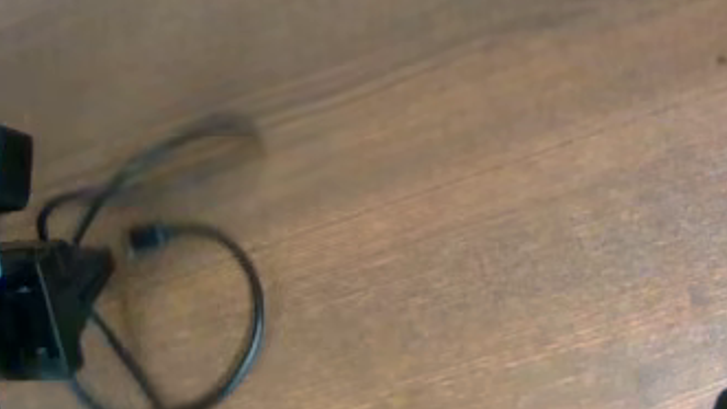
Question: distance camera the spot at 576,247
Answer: The camera is 39.7 cm from the spot at 576,247.

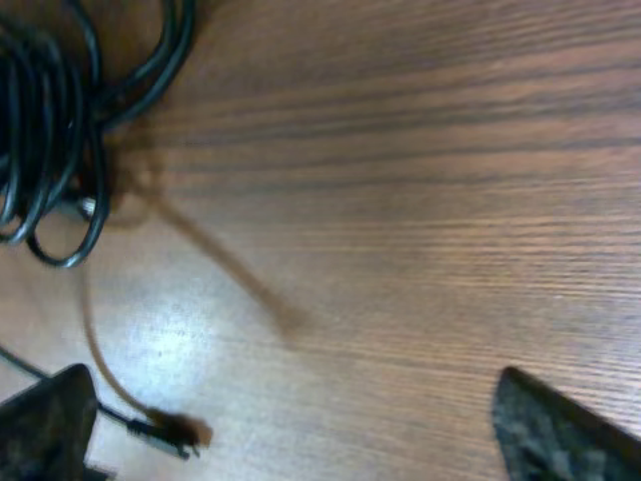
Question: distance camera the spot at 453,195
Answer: The camera is 14.8 cm from the spot at 453,195.

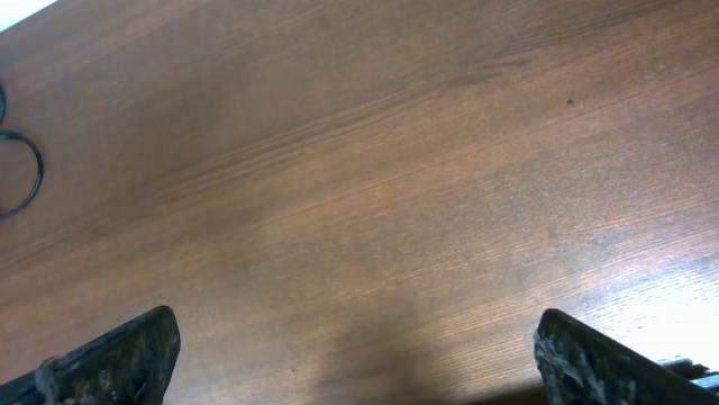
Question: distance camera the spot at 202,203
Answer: The camera is 46.1 cm from the spot at 202,203.

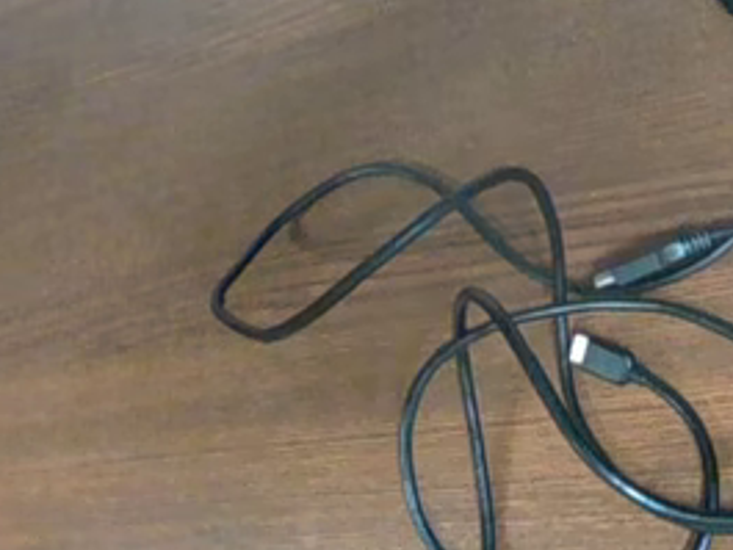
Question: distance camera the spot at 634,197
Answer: The camera is 39.1 cm from the spot at 634,197.

